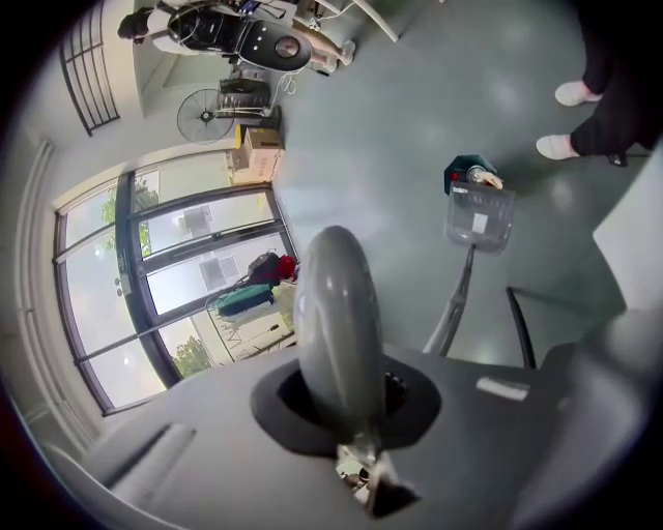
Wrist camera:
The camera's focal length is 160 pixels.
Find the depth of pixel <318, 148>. 1420 mm.
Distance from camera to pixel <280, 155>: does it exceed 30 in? Yes
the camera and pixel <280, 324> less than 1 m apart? No
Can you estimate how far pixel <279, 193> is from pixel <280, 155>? Roughly 613 mm in a straight line.
